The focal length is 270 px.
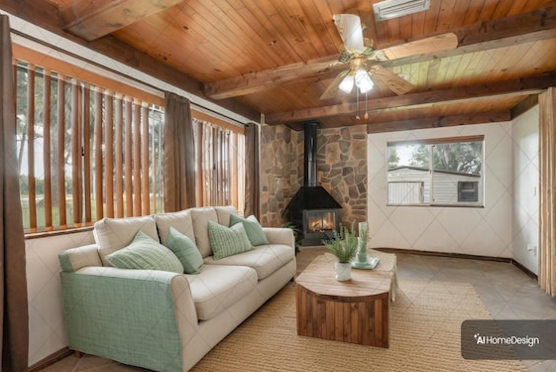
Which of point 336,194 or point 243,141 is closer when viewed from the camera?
point 243,141

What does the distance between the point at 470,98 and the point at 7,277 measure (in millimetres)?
4414

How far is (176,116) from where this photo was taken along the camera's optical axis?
2840 millimetres

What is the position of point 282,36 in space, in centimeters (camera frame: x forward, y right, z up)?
(220, 4, 119)

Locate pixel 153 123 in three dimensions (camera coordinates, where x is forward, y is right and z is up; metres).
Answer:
(2.82, -1.24, 0.62)

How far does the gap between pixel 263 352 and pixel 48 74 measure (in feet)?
7.90

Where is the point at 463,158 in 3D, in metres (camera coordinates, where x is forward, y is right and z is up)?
(4.36, 3.05, 0.46)

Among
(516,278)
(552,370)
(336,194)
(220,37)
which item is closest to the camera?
(552,370)

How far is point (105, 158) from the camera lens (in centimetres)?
237

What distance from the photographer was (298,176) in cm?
543

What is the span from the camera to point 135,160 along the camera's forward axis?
2.59 metres

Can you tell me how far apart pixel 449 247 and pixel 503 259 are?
0.72 metres

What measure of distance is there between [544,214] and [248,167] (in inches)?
140

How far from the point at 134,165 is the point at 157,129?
0.48 m

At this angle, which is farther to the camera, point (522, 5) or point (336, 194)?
point (336, 194)

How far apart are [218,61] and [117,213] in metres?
1.65

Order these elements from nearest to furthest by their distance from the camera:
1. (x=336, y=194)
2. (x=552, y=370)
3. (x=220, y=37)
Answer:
(x=552, y=370), (x=220, y=37), (x=336, y=194)

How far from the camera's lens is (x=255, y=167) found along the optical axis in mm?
4204

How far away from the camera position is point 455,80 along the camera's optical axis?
120 inches

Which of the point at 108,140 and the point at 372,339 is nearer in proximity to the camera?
the point at 372,339

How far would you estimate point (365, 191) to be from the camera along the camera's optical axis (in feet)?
16.1

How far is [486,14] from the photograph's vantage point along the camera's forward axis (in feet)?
6.07

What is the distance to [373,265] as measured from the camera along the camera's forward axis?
7.79ft
